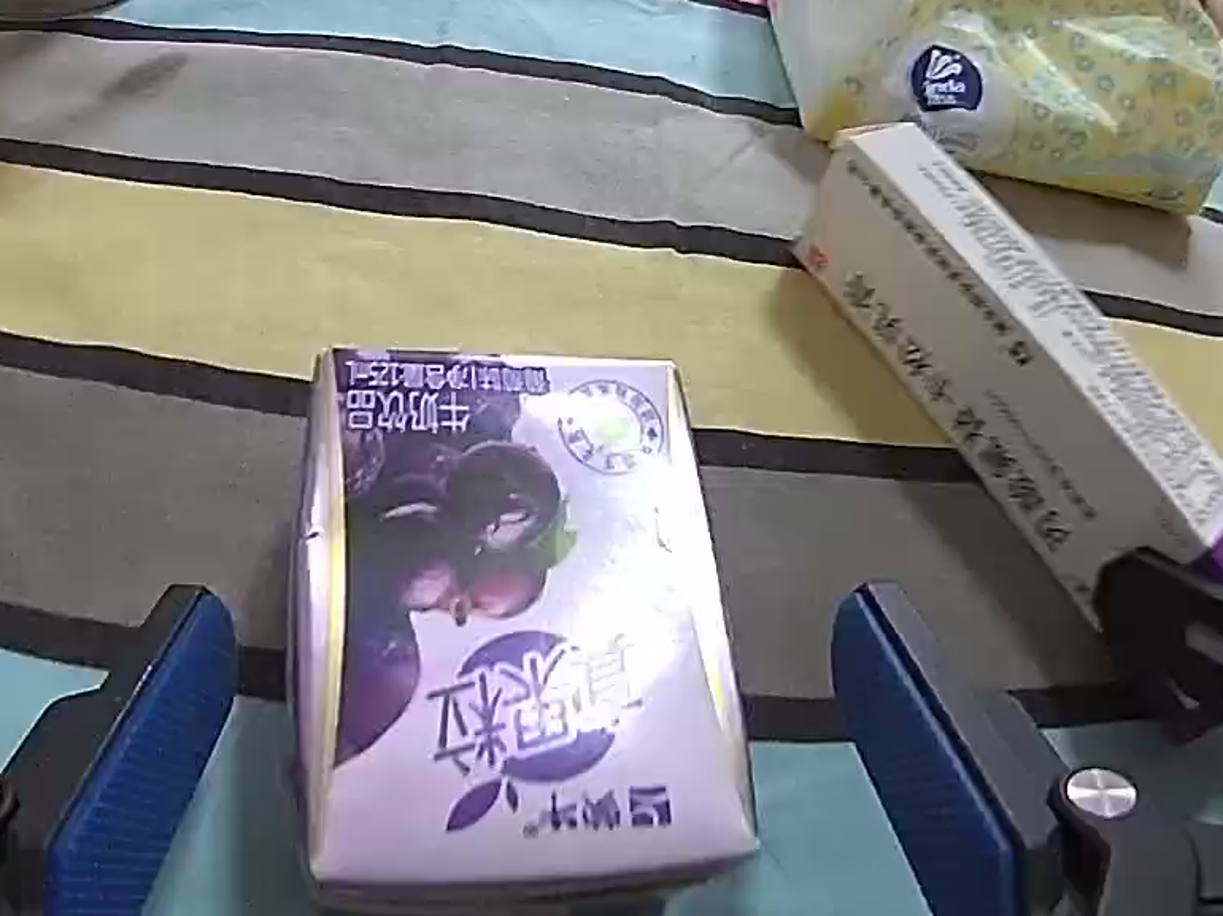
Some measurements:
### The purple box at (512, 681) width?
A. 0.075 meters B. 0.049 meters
B

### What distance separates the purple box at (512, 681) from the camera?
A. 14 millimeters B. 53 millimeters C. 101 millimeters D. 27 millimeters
C

